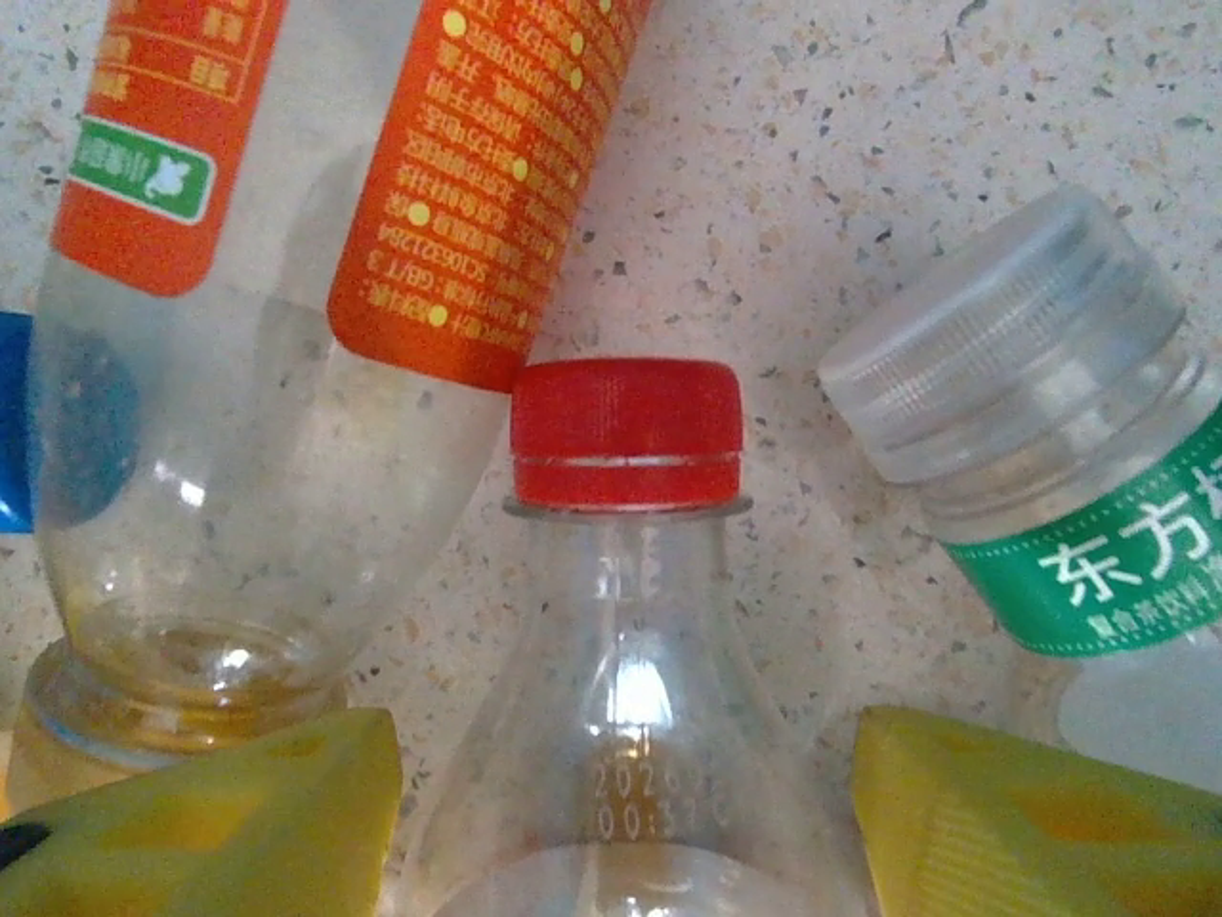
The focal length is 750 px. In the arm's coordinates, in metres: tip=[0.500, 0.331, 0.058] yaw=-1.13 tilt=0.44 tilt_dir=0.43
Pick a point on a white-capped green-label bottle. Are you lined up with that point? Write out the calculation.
White-capped green-label bottle: at (1070, 480)
Spot straight below the gripper: (622, 657)
Offset right in the picture ≈ 0.051 m
Offset up in the picture ≈ 0.032 m
Picture right, in the arm's axes = (cos(yaw), sin(yaw)) = (cos(-1.13), sin(-1.13)) = (0.427, -0.904)
Picture up, in the arm's axes = (-sin(yaw), cos(yaw)) = (0.904, 0.427)
Move = offset right × picture right + offset up × picture up = 0.051 × (0.427, -0.904) + 0.032 × (0.904, 0.427) = (0.051, -0.032) m
Target = tip + move = (0.500, 0.331) + (0.051, -0.032) = (0.551, 0.299) m
Distance to move = √(0.051² + (-0.032)²) = 0.060 m
Lined up (within 0.02 m)? 0.060 ≥ 0.02, so no
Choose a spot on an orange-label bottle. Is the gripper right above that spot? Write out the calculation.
Orange-label bottle: at (411, 172)
Spot straight below the gripper: (622, 657)
Offset right in the picture ≈ -0.022 m
Offset up in the picture ≈ 0.064 m
Picture right, in the arm's axes = (cos(yaw), sin(yaw)) = (cos(-1.13), sin(-1.13)) = (0.427, -0.904)
Picture up, in the arm's axes = (-sin(yaw), cos(yaw)) = (0.904, 0.427)
Move = offset right × picture right + offset up × picture up = -0.022 × (0.427, -0.904) + 0.064 × (0.904, 0.427) = (0.048, 0.047) m
Target = tip + move = (0.500, 0.331) + (0.048, 0.047) = (0.548, 0.378) m
Distance to move = √(0.048² + 0.047²) = 0.067 m
Lined up (within 0.02 m)? 0.067 ≥ 0.02, so no
